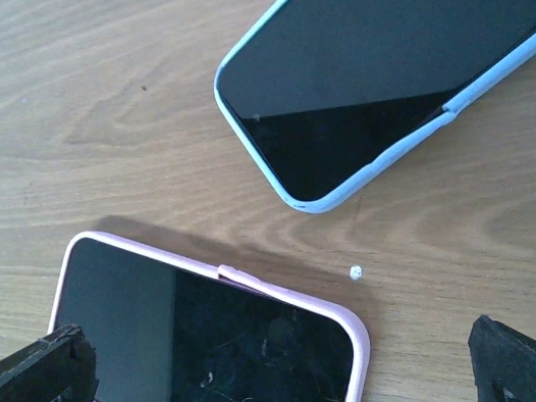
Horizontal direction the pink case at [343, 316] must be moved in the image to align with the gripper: left.
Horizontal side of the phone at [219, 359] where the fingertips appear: right
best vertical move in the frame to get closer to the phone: down
